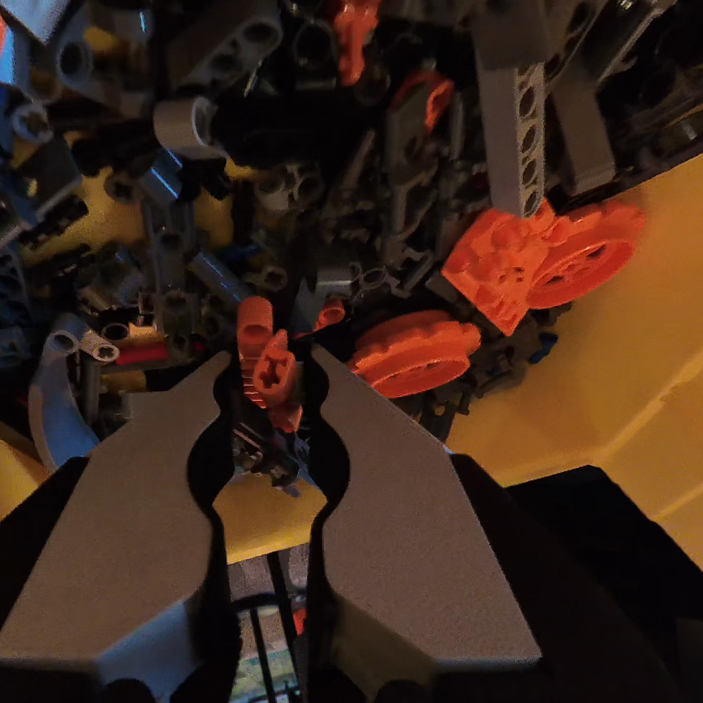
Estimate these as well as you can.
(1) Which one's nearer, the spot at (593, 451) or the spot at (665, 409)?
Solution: the spot at (665, 409)
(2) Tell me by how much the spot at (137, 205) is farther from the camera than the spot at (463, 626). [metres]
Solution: 0.052 metres
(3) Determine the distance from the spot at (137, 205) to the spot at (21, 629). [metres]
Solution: 0.090 metres
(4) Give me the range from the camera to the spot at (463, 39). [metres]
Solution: 0.109 metres
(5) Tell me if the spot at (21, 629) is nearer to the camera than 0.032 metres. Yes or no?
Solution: no
